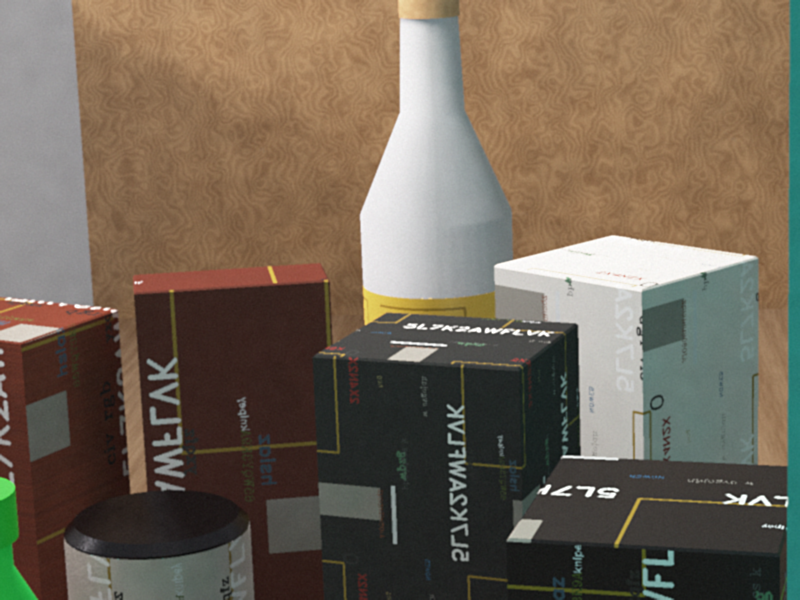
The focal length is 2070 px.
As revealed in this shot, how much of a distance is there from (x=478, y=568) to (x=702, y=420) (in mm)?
179

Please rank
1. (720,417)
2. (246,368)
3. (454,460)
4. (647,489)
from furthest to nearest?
(246,368), (720,417), (454,460), (647,489)

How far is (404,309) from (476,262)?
4.2 cm

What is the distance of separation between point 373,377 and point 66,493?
271 mm

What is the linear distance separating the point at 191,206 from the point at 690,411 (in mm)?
851

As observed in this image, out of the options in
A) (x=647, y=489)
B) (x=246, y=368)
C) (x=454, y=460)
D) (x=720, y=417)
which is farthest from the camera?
(x=246, y=368)

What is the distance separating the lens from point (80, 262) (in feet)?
13.00

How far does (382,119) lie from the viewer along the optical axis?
1.60m

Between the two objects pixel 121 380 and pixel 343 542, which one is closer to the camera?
pixel 343 542

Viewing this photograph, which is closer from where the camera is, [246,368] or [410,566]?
[410,566]

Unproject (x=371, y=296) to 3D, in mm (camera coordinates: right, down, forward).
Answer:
(-14, -2, 1032)

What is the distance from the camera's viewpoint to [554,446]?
71.6cm

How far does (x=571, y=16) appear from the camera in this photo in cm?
156.9

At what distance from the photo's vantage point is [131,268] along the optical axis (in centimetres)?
164.7

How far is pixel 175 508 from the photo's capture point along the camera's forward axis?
2.743 feet

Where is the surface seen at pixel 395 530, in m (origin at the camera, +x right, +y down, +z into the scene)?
(-0.002, 0.079, 0.706)

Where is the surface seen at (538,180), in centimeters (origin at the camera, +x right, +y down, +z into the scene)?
(10.7, -9.2, 160.0)

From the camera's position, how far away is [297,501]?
3.072 feet

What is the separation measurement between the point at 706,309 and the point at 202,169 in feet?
2.77

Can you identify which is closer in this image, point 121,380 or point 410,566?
point 410,566

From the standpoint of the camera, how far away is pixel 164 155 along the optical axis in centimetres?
162.4

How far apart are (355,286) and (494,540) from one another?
3.106ft

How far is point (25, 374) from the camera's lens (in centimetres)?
89.0
